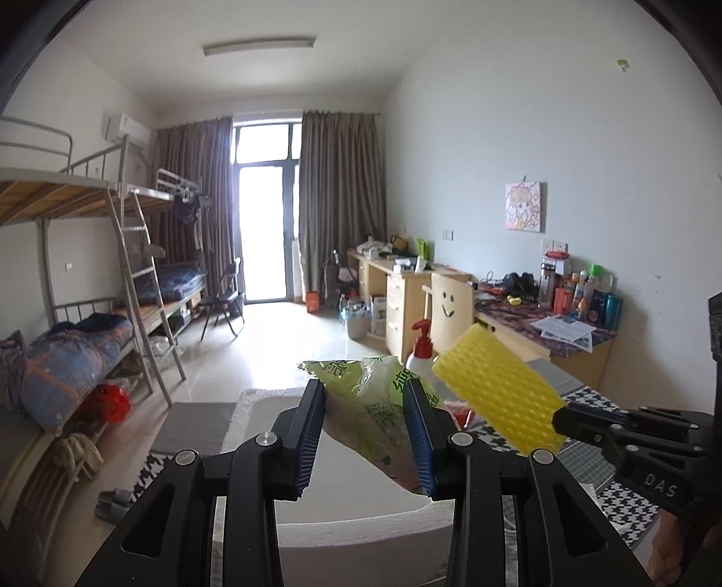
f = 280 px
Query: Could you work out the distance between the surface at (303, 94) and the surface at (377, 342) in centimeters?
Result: 347
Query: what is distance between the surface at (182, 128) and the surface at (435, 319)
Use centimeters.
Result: 405
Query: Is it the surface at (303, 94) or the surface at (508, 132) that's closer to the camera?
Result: surface at (508, 132)
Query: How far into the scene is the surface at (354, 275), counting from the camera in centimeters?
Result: 324
